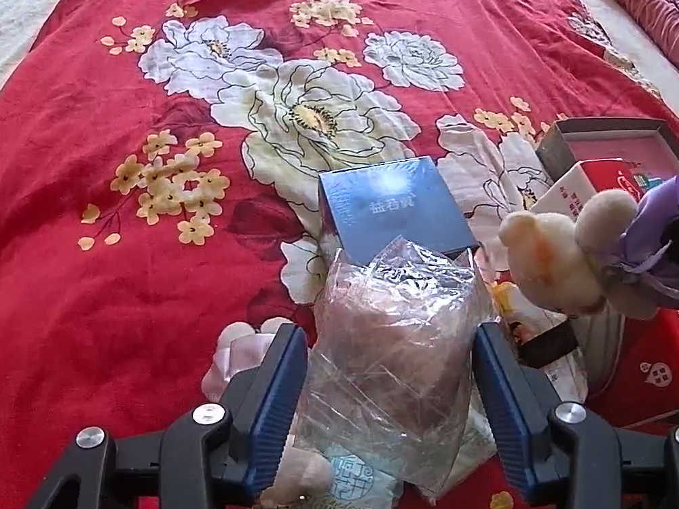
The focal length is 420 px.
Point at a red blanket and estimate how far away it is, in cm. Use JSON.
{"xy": [56, 186], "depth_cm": 23.6}
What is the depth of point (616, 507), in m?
0.05
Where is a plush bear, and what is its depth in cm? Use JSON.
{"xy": [573, 254], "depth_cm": 14.5}
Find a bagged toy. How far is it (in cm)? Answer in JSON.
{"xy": [396, 335], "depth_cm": 10.9}
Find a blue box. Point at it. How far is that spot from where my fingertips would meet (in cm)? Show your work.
Where the fingertips would meet: pixel (391, 334), depth ≈ 13.1 cm
Blue box: pixel (392, 208), depth ≈ 23.7 cm
Ahead = object depth - fingertip depth = 23.7 - 13.1 = 10.6 cm
Right of the fingertips ≈ 0.0 cm
Down from the fingertips ≈ -4.5 cm
Total distance = √(ahead² + right² + down²) = √(10.6² + 0.0² + (-4.5)²) = 11.5 cm
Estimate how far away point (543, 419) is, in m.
0.08
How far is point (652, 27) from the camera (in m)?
0.73
